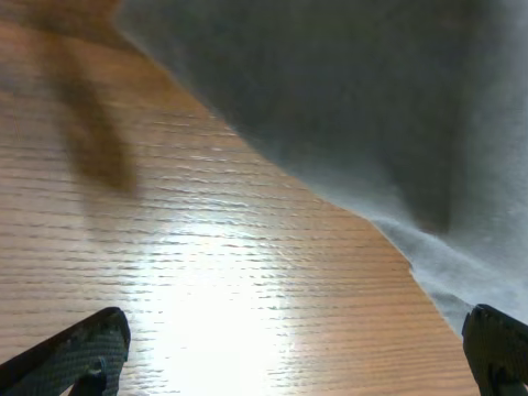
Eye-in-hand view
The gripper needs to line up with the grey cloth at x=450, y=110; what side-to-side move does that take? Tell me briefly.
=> For the grey cloth: 0.06 m to the right.
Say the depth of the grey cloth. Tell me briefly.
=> 0.15 m, roughly.
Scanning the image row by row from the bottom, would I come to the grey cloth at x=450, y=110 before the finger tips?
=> No.
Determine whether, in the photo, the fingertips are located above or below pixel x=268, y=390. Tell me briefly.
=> In the photo, the fingertips are above pixel x=268, y=390.
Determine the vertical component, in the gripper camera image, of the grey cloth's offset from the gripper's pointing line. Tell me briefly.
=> Offset is 0.04 m up.
